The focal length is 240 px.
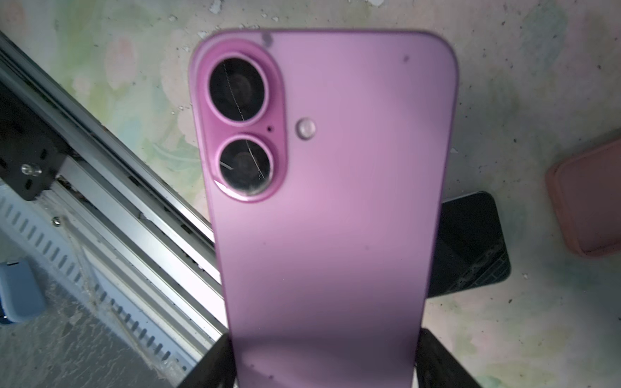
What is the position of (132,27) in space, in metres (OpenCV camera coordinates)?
(-0.157, -0.138, 0.229)

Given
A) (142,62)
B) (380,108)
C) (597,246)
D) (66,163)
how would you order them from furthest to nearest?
(66,163) > (142,62) > (597,246) > (380,108)

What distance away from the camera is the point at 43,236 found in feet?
0.86

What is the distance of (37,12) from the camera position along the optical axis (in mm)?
245

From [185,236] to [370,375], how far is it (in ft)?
0.69

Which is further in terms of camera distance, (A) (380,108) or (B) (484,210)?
(B) (484,210)

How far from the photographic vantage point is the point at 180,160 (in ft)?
0.76

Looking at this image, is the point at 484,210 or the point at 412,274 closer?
the point at 412,274

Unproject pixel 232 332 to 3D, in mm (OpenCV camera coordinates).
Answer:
(-26, 44, 80)

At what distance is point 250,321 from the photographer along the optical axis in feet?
0.26

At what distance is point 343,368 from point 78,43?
33.4 centimetres

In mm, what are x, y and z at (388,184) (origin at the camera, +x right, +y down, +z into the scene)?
(21, -2, 65)

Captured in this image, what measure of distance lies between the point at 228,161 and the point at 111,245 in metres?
0.27

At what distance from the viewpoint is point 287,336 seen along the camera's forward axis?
3.08 inches

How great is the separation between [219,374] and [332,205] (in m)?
0.06

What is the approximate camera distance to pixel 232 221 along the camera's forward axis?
7.0cm

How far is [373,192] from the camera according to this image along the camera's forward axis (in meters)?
0.07

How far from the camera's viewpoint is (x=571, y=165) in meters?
0.17

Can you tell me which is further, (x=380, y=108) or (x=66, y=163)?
(x=66, y=163)

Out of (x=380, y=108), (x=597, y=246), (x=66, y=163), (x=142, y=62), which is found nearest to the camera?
(x=380, y=108)

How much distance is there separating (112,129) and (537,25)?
1.202 feet

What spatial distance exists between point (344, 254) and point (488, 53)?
203mm

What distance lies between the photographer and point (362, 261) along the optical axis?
2.79 inches
